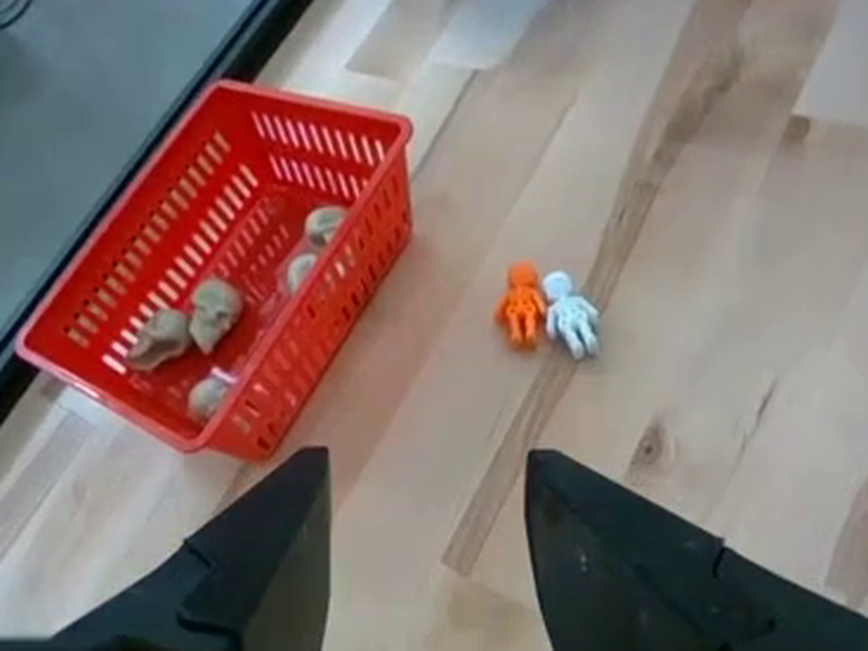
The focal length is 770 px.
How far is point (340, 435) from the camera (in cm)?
30.7
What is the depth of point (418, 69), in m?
0.393
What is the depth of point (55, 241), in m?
1.796
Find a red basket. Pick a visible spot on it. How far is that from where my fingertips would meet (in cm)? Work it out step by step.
Where the fingertips would meet: at (431, 482), depth ≈ 11.0 cm
Red basket: at (272, 154), depth ≈ 36.8 cm
Ahead = object depth - fingertip depth = 36.8 - 11.0 = 25.8 cm
Right of the fingertips ≈ -5.3 cm
Down from the fingertips ≈ -11.3 cm
Distance = sqrt(ahead^2 + right^2 + down^2) = sqrt(25.8^2 + (-5.3)^2 + (-11.3)^2) = 28.7 cm
